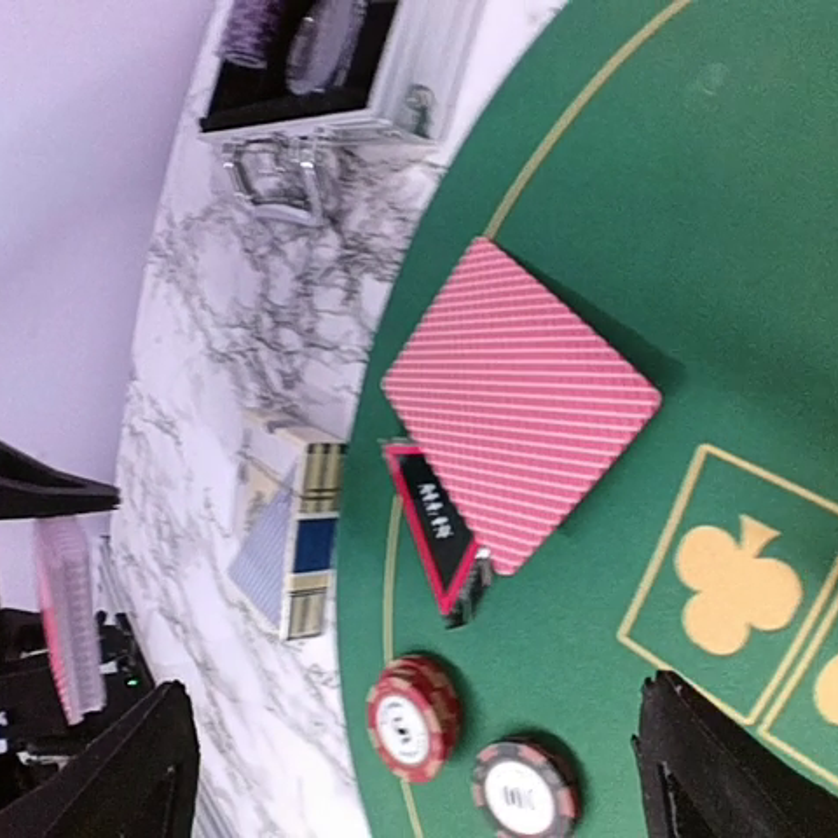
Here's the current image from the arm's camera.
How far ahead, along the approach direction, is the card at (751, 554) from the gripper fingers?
0.03 meters
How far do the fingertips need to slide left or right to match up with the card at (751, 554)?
right by 0.08 meters
